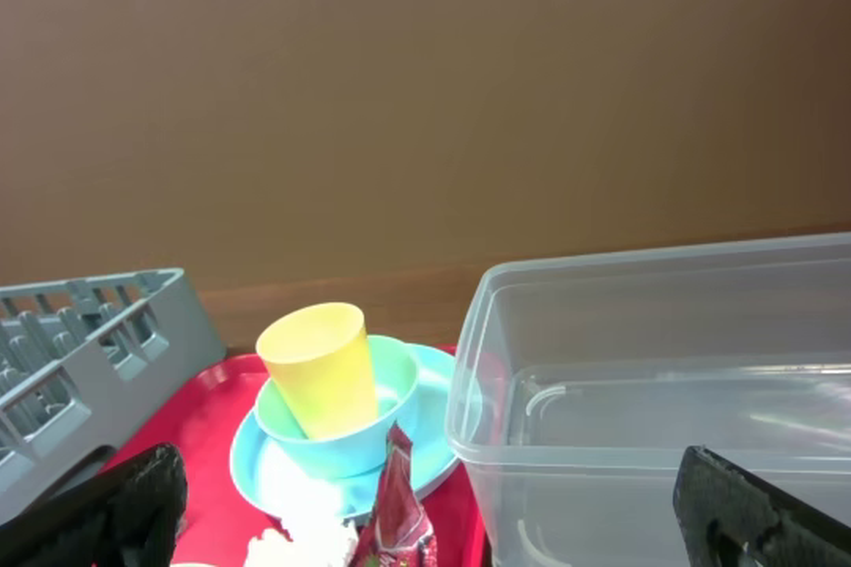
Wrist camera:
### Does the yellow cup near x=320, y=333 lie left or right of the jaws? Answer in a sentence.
The yellow cup near x=320, y=333 is positioned to the gripper's left.

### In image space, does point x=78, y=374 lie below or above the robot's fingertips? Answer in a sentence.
In the picture, point x=78, y=374 is above the robot's fingertips.

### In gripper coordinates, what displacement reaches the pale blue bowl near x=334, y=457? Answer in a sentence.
It's 6.0 cm to the left, 15.9 cm down and 17.0 cm forward.

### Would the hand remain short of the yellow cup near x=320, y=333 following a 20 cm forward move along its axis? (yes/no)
yes

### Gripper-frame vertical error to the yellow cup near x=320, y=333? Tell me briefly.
The gripper should go 11.2 cm down.

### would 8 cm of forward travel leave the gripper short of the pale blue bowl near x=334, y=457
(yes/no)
yes

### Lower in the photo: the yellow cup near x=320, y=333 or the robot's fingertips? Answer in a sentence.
In the photo, the robot's fingertips appear lower than the yellow cup near x=320, y=333.

